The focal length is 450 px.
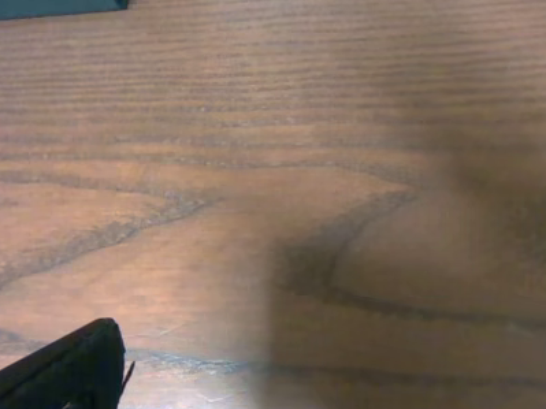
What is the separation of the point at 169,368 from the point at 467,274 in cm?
11.6

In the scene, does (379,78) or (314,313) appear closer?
(314,313)

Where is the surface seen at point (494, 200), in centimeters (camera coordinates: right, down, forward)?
(8.8, -0.2, 16.7)

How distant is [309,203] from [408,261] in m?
0.045

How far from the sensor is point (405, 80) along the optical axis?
0.625ft

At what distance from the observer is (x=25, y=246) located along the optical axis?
19.6 cm

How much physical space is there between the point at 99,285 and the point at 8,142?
83mm

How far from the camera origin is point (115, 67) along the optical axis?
0.718ft

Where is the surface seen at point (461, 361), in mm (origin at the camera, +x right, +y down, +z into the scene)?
(67, 56, 151)

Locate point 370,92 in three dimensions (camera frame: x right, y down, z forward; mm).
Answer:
(43, -50, 192)

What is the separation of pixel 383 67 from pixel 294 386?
13.8 cm

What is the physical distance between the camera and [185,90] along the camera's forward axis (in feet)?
0.682

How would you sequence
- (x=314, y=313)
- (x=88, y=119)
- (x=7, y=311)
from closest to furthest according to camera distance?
(x=314, y=313) < (x=7, y=311) < (x=88, y=119)

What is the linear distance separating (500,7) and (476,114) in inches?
2.38

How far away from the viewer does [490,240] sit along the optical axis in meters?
0.162

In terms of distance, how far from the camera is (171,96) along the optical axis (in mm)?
208

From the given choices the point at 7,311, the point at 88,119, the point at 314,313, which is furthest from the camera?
the point at 88,119

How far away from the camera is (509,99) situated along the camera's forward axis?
179 mm

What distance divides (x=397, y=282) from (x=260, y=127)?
0.087 m

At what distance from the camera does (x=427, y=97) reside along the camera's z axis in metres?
0.186

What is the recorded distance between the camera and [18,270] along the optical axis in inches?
7.59

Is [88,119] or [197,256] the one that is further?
[88,119]

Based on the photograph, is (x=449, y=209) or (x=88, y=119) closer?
(x=449, y=209)
